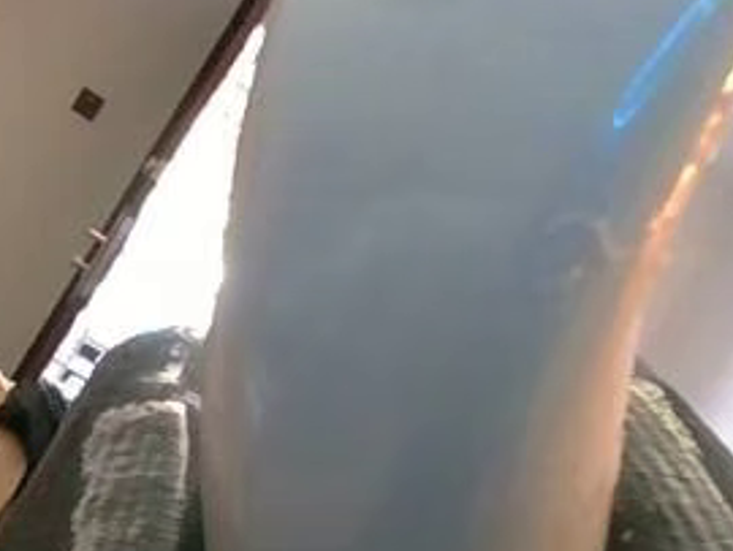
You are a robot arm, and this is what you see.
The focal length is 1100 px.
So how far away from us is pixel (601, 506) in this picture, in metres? Approximately 0.06 m
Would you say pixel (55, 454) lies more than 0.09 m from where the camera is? No
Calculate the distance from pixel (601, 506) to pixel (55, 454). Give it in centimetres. Approximately 3 cm
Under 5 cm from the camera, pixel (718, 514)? No
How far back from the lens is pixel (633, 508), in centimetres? Approximately 6 cm
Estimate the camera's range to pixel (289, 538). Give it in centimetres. Approximately 6 cm
